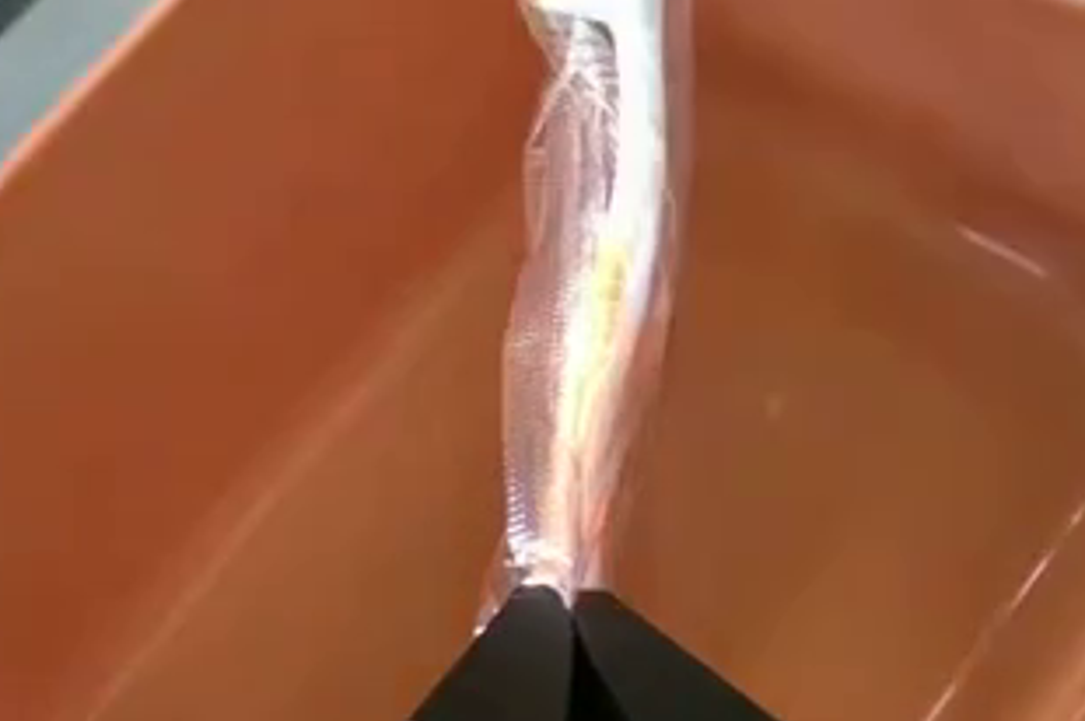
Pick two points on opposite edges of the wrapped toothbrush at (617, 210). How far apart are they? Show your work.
True size ≈ 1.9 cm
Edge pixels: (526, 210), (677, 210)
Apparent size = 677 - 526 = 151 px
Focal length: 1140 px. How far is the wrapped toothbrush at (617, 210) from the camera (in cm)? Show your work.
Distance from the camera = focal length * true size / apparent size = 1140 * 1.9 / 151 = 14.3 cm
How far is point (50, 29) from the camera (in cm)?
157.9
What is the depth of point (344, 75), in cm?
17.4
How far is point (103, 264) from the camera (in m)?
0.162
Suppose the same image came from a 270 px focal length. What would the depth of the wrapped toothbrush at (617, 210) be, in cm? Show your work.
Distance from the camera = focal length * true size / apparent size = 270 * 1.9 / 151 = 3.4 cm
